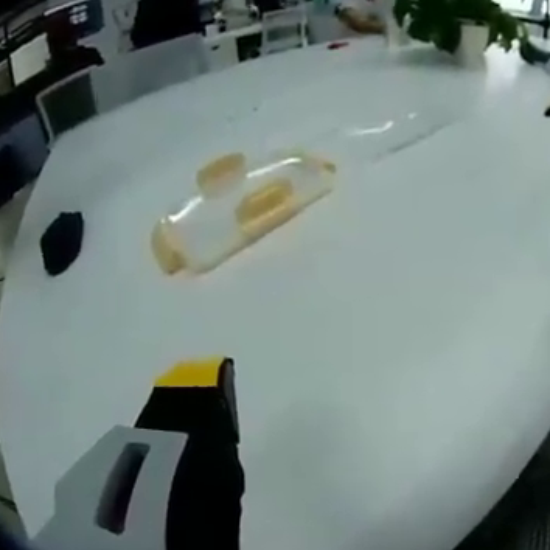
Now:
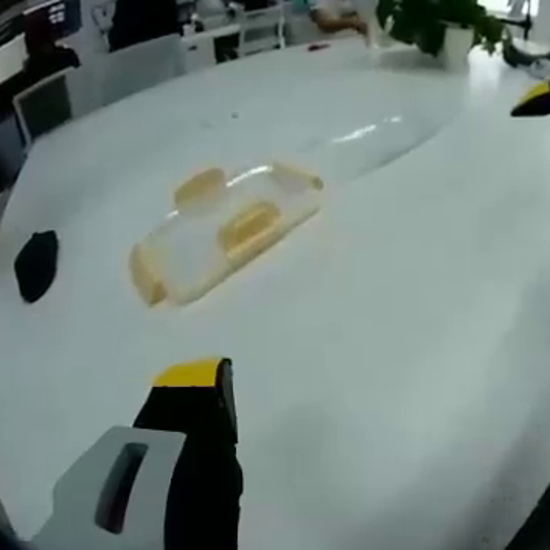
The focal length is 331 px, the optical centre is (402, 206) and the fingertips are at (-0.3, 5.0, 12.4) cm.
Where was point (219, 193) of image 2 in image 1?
[238, 175]
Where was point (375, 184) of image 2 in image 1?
[387, 169]
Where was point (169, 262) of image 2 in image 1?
[187, 234]
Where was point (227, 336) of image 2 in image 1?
[241, 312]
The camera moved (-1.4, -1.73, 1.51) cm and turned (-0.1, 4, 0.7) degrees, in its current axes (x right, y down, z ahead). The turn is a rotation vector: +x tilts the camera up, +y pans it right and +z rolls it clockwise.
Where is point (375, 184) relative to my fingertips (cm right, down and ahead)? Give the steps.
In image 1: (387, 169)
Lens distortion: small
With the camera's turn undone = (387, 169) rotated by (0.1, -4, -0.7) degrees = (363, 169)
Disparity in y = 169 - 184 = -15 px
Pixels from centre = 169 - 206 = -37 px
Depth = (focal length * move down - pixels from centre * move ahead) / disparity = (331 * (-1.73) - (-37) * 1.51) / (-15) = (-572.63 - (-55.87)) / (-15) = -516.76 / (-15) = 34.5 cm
Right of the camera = (x - centre x) * depth / focal length = (375 - 402) * 34.5 / 331 = -2.8 cm
Down from the camera = (y - centre y) * depth / focal length = (184 - 206) * 34.5 / 331 = -2.3 cm
From the fingertips = (right, down, depth) - fingertips = (-2.8, -2.3, 34.5) - (-0.3, 5.0, 12.4) = (-2.5, -7.3, 22.1) cm
If I closed now, would that point be between the fingertips? no
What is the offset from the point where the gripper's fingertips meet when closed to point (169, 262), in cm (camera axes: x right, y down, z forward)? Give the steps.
In image 1: (187, 234)
Lens distortion: too large to triangulate
Depth by eye ≈ 23.2 cm
Right of the camera ≈ -20.3 cm
Down from the camera ≈ 4.9 cm
From the fingertips = (right, down, depth) - fingertips = (-20.3, 4.9, 23.2) - (-0.3, 5.0, 12.4) = (-20.0, -0.1, 10.8) cm
If I closed now, would that point be between the fingertips? no
